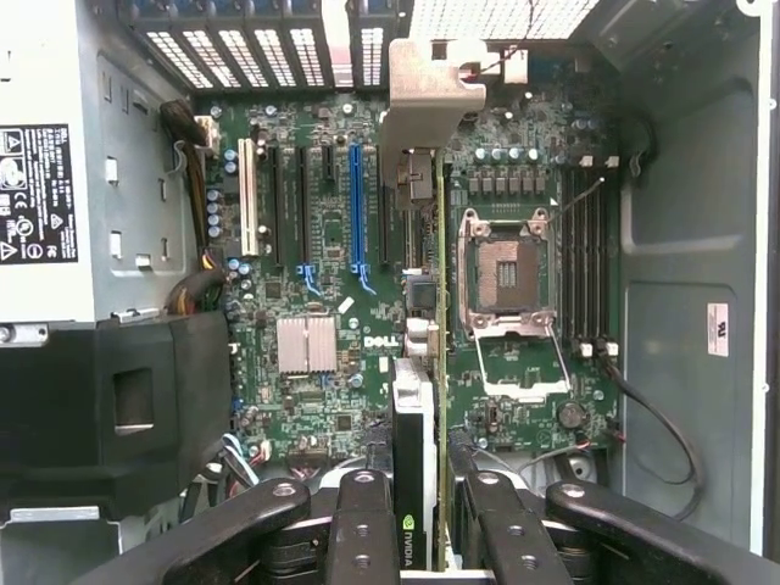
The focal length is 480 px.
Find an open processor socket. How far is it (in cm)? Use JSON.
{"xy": [505, 274], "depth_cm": 37.6}
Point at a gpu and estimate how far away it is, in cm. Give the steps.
Location: (414, 428)
Edge pixels: (392, 464), (436, 463)
Span in pixels = sqrt((436 - 392)^2 + (464 - 463)^2) = 44 px
Actual span: about 1.2 cm
Distance from the camera = focal length * actual span / span in pixels = 480 * 1.2 / 44 = 13.1 cm
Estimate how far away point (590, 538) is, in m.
0.093
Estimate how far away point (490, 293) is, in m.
0.376
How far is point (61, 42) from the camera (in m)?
0.220
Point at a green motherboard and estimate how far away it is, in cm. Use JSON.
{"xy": [330, 282], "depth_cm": 37.2}
